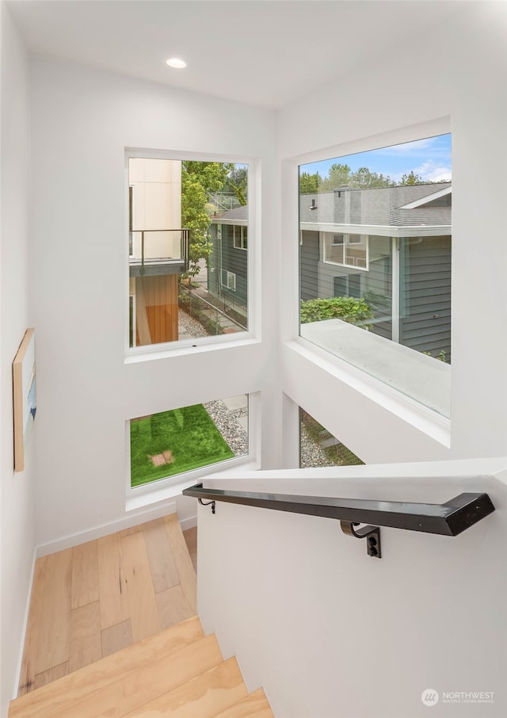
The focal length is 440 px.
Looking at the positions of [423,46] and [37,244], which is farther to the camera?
[37,244]

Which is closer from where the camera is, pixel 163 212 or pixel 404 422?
pixel 404 422

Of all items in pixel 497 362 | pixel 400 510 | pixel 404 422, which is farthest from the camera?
pixel 404 422

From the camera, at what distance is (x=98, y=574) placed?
3.08m

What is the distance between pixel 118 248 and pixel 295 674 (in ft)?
8.86

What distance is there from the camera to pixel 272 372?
397cm

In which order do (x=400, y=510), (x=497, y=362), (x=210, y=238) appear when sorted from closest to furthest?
(x=400, y=510) → (x=497, y=362) → (x=210, y=238)

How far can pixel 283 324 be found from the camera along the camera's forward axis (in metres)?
3.83

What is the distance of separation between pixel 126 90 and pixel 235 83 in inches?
28.7

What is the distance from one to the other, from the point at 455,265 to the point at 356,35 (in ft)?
4.03

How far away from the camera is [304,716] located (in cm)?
125

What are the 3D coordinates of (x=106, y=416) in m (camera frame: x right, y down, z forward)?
(-1.09, 0.43, 3.26)

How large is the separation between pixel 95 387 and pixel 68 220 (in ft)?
3.80

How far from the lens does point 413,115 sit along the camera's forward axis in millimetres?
2176

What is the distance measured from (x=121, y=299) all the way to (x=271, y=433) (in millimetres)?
1840

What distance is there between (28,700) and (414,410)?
7.84ft

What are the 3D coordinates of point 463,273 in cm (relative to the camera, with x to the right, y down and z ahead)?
(96, -39, 200)

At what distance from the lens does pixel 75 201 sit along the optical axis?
9.50 feet

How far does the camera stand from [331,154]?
3.06 metres

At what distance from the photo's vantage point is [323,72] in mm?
2643

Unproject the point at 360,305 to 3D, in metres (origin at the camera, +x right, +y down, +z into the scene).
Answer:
(0.74, -0.37, 3.03)

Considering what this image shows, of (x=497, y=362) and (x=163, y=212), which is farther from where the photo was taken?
(x=163, y=212)

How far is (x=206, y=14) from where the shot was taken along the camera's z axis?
198 centimetres
